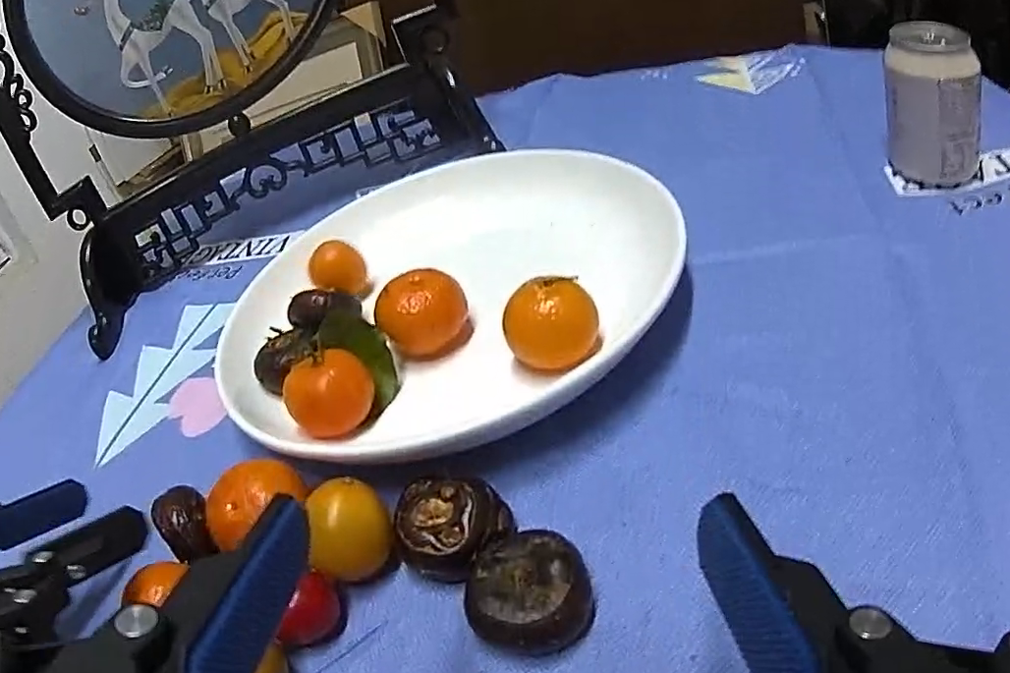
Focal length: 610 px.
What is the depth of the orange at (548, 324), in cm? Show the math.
Physical size ≈ 4.0 cm
Opposite edges: (502, 324), (598, 324)
Size in the image = 598 - 502 = 96 px
Depth = focal length * physical size / size in the image = 610 * 4.0 / 96 = 25.4 cm
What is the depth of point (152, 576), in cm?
19.0
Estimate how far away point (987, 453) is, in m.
0.166
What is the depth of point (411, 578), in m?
0.211
